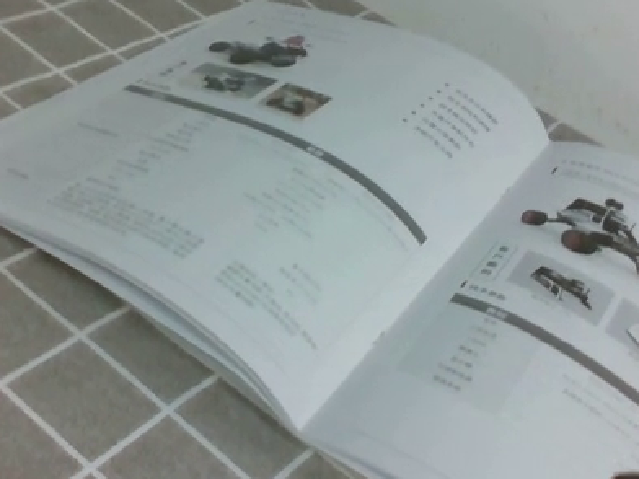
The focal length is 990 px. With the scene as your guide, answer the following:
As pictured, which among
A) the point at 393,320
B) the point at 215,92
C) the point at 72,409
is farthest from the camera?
the point at 215,92

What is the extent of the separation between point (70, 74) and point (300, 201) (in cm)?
16.3

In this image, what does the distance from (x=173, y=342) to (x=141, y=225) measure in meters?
0.05

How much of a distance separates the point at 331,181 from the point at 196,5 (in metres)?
0.21

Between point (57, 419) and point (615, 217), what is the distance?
0.30m

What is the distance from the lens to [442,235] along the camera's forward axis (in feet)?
1.56

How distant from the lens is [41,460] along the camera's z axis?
0.34 m

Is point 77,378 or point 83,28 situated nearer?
point 77,378

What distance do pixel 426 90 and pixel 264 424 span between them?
235 millimetres

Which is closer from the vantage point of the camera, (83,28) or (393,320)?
(393,320)

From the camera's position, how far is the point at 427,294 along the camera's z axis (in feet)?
1.46

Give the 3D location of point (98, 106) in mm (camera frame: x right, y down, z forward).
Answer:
(-110, -66, 491)

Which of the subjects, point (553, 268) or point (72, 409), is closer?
point (72, 409)

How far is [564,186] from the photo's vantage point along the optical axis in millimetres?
535

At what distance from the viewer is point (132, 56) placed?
1.802 feet

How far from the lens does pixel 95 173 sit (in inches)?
17.08

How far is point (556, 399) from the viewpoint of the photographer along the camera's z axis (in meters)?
0.40

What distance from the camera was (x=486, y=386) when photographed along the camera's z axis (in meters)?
0.40

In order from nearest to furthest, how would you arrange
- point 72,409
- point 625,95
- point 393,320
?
point 72,409 → point 393,320 → point 625,95

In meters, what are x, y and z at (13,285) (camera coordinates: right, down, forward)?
(-0.125, 0.019, 0.400)

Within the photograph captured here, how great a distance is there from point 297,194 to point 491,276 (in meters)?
0.10

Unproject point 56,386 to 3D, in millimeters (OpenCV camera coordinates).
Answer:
(-100, 56, 369)

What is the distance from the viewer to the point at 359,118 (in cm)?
50.6
